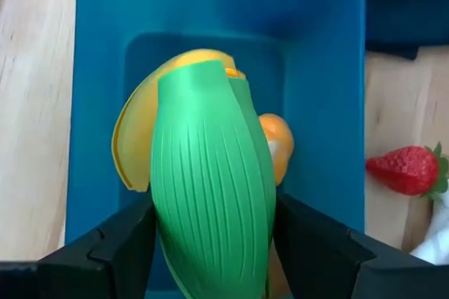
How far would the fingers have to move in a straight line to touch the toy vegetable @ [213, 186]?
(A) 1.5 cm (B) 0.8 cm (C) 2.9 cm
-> C
